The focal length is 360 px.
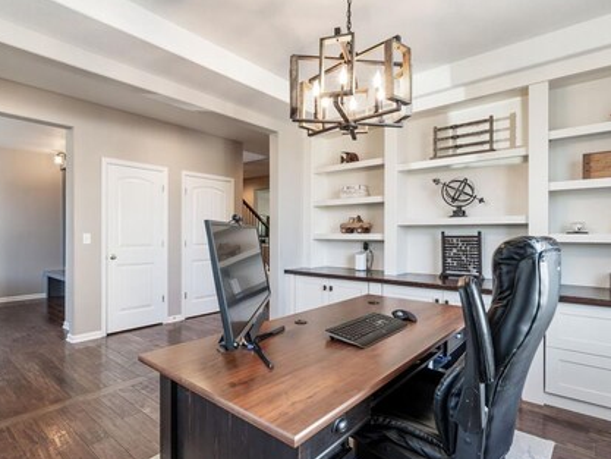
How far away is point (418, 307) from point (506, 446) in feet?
3.20

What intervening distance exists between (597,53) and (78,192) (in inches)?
191

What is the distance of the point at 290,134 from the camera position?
420 cm

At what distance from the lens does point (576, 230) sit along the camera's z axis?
2822 millimetres

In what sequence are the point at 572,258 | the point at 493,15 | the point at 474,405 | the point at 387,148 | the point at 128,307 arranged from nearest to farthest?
the point at 474,405
the point at 493,15
the point at 572,258
the point at 387,148
the point at 128,307

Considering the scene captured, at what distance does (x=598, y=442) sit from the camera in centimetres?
220

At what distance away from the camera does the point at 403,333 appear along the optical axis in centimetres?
164

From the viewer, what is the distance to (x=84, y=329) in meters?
3.95

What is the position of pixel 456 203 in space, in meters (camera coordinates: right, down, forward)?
(1.42, -0.25, 3.46)

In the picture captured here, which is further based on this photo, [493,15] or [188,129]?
[188,129]

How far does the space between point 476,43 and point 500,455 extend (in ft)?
9.17

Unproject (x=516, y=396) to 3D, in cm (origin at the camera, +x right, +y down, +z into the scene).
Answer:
(69, 55, 122)

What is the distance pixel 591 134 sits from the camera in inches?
108

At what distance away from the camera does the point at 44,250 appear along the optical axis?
21.1 feet

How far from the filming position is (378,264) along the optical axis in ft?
13.4

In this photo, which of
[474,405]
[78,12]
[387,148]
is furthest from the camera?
[387,148]

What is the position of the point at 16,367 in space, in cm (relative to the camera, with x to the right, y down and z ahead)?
(-260, 124, 318)

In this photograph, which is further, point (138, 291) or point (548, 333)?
point (138, 291)

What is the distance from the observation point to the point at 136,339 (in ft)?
13.4

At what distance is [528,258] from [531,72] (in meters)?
2.48

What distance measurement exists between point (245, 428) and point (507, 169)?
3.18 metres

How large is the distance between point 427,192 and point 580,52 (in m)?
1.57
